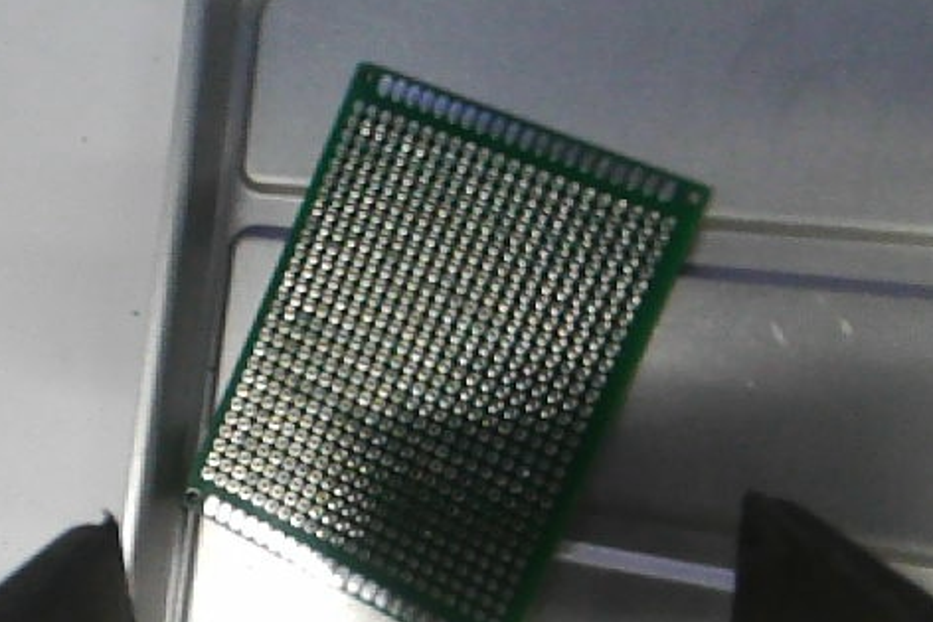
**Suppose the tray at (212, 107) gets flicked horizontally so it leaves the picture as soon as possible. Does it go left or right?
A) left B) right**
A) left

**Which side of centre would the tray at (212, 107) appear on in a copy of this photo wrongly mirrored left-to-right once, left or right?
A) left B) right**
B) right

